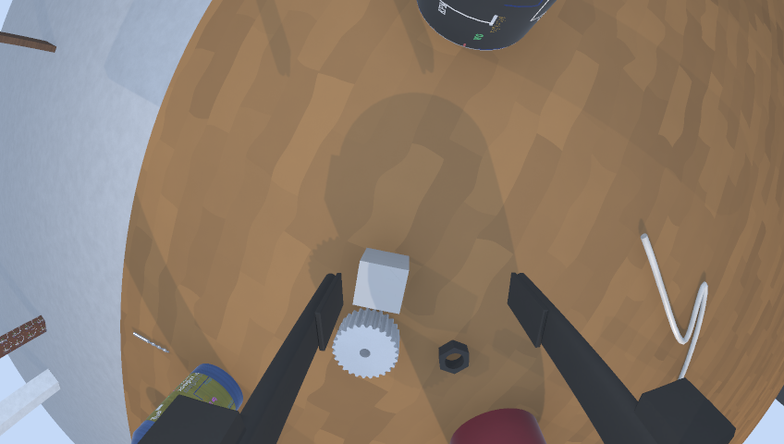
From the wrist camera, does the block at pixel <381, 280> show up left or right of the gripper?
left
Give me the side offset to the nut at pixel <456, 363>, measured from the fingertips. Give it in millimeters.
Around 26mm right.
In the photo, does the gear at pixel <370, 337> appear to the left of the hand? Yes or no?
Yes
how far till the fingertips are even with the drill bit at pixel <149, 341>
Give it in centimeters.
Around 5.2cm forward.
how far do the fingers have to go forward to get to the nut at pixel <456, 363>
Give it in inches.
Roughly 1.8in.
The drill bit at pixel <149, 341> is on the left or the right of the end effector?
Left, that's it.
